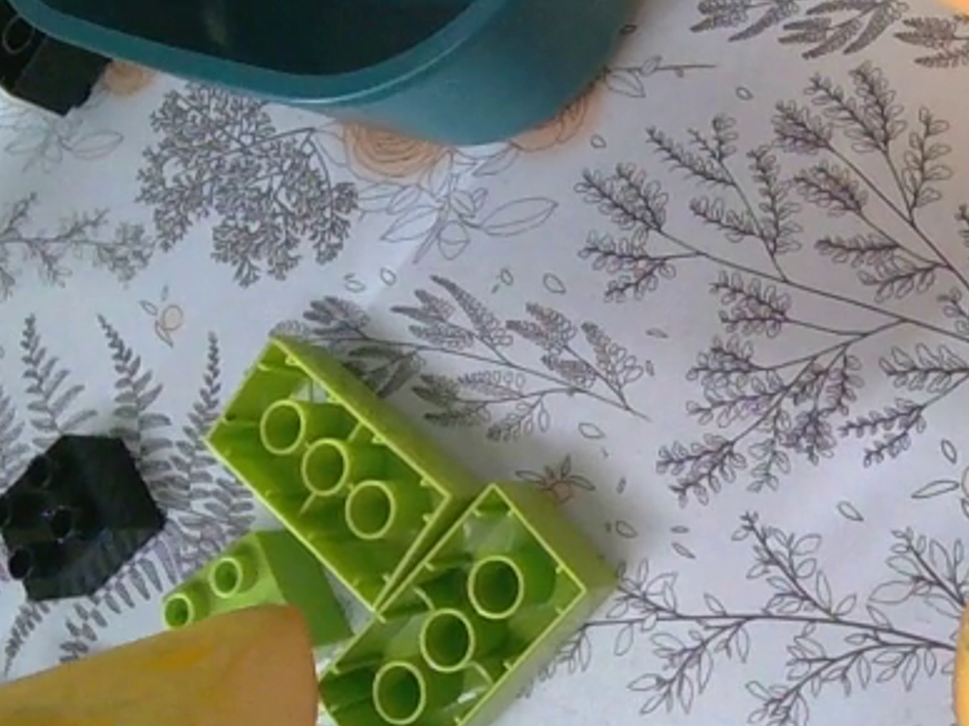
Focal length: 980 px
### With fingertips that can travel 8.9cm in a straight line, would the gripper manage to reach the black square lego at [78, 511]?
No.

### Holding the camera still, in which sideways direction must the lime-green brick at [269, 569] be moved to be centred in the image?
Right.

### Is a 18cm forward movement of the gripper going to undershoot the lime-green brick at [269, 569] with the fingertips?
No.

